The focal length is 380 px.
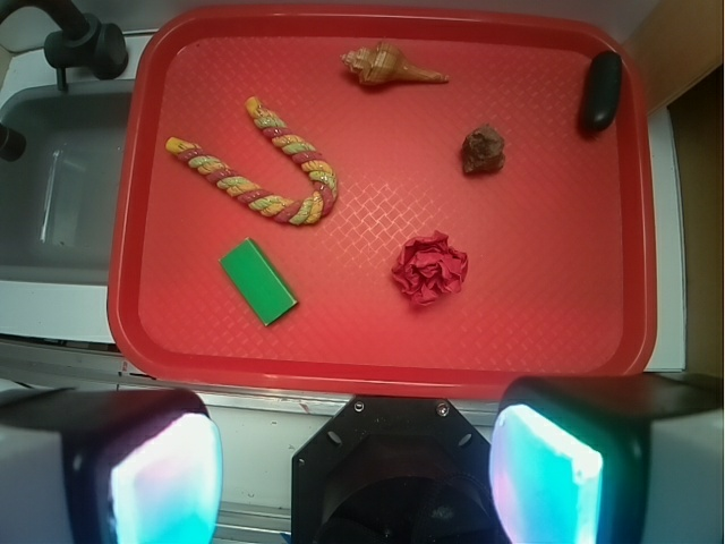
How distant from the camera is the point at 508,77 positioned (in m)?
0.312

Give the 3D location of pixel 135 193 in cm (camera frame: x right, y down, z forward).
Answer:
(-17.4, -7.0, 30.3)

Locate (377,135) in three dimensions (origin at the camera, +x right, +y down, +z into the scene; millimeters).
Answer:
(28, -118, 310)

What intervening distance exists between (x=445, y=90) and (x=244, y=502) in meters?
0.379

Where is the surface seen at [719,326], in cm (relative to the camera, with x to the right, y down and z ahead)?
(30.4, 4.0, 26.9)

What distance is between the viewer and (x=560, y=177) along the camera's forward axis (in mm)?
303

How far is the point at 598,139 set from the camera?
1.002 ft

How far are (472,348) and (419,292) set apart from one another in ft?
0.224

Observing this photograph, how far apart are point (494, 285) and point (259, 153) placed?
0.220 m

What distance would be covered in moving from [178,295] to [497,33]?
0.352m

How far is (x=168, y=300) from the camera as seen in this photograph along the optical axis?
0.994 ft

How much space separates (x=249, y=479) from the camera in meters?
0.291

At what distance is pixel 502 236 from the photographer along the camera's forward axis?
30.0 centimetres

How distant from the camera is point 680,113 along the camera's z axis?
0.300 m

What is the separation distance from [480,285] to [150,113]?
1.032 feet

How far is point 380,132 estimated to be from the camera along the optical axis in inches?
12.20

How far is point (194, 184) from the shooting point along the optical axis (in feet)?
1.020

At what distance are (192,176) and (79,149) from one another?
13.1 cm
